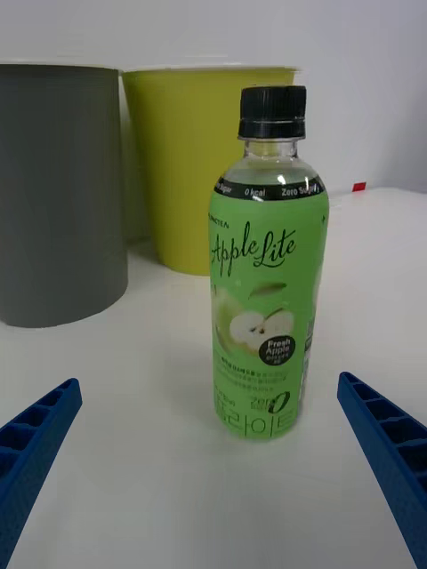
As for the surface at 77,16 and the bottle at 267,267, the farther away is the surface at 77,16.
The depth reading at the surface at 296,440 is 0.227 m.
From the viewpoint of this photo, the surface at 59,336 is 0.339 m away.
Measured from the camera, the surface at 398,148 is 0.788 m away.
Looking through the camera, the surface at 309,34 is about 0.574 m away.
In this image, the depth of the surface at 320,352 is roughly 0.304 m.
